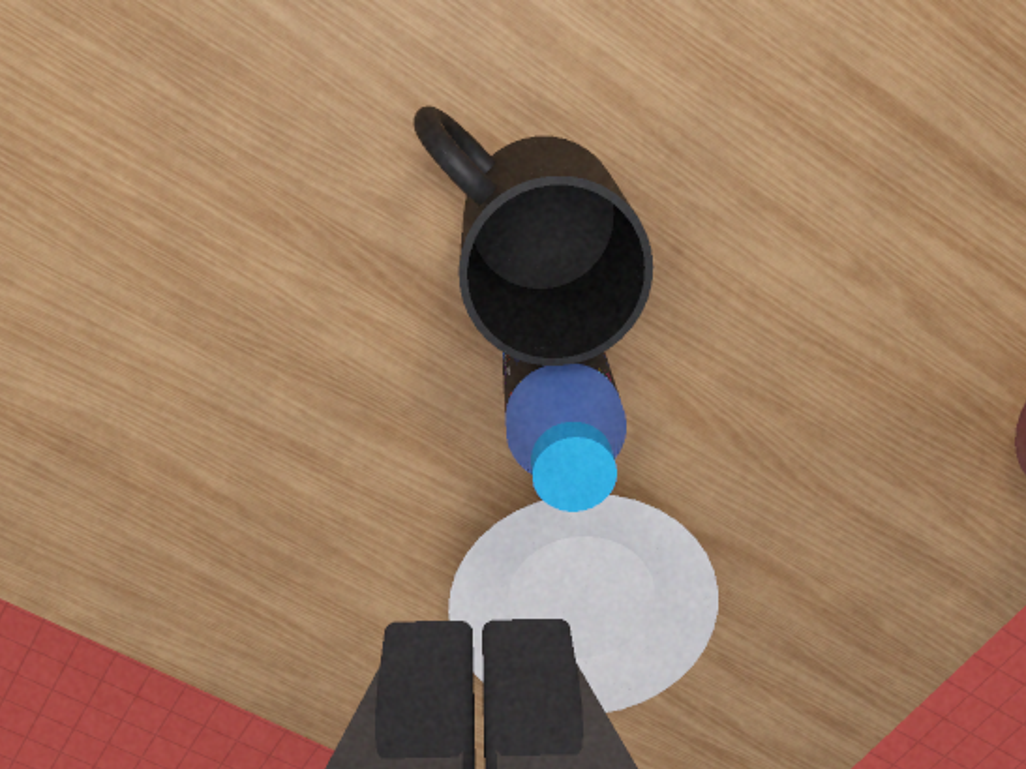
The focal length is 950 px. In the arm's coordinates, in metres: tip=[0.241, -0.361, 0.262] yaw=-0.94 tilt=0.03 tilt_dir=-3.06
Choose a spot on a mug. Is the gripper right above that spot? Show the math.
Mug: at (543, 244)
Going straight down, the gripper lands at: (482, 182)
Error right in the picture ≈ 0.027 m
Error up in the picture ≈ -0.042 m
Picture right, in the arm's axes = (cos(yaw), sin(yaw)) = (cos(-0.94), sin(-0.94)) = (0.590, -0.808)
Picture up, in the arm's axes = (-sin(yaw), cos(yaw)) = (0.808, 0.590)
Move = error right × picture right + error up × picture up = 0.027 × (0.590, -0.808) + (-0.042) × (0.808, 0.590) = (-0.018, -0.047) m
Target = tip + move = (0.241, -0.361) + (-0.018, -0.047) = (0.223, -0.408) m
Length of the move = √((-0.018)² + (-0.047)²) = 0.050 m
Lined up (within 0.02 m)? 0.050 ≥ 0.02, so no
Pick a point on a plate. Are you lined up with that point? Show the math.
Plate: at (601, 586)
Going straight down, the gripper lands at: (482, 182)
Error right in the picture ≈ 0.060 m
Error up in the picture ≈ -0.223 m
Picture right, in the arm's axes = (cos(yaw), sin(yaw)) = (cos(-0.94), sin(-0.94)) = (0.590, -0.808)
Picture up, in the arm's axes = (-sin(yaw), cos(yaw)) = (0.808, 0.590)
Move = error right × picture right + error up × picture up = 0.060 × (0.590, -0.808) + (-0.223) × (0.808, 0.590) = (-0.145, -0.180) m
Target = tip + move = (0.241, -0.361) + (-0.145, -0.180) = (0.096, -0.541) m
Length of the move = √((-0.145)² + (-0.180)²) = 0.231 m
Lined up (within 0.02 m)? 0.231 ≥ 0.02, so no
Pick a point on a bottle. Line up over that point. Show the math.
Bottle: at (565, 428)
Going straight down, the gripper lands at: (482, 182)
Error right in the picture ≈ 0.029 m
Error up in the picture ≈ -0.079 m
Picture right, in the arm's axes = (cos(yaw), sin(yaw)) = (cos(-0.94), sin(-0.94)) = (0.590, -0.808)
Picture up, in the arm's axes = (-sin(yaw), cos(yaw)) = (0.808, 0.590)
Move = error right × picture right + error up × picture up = 0.029 × (0.590, -0.808) + (-0.079) × (0.808, 0.590) = (-0.047, -0.070) m
Target = tip + move = (0.241, -0.361) + (-0.047, -0.070) = (0.194, -0.431) m
Length of the move = √((-0.047)² + (-0.070)²) = 0.084 m
Lined up already (within 0.02 m)? 0.084 ≥ 0.02, so no
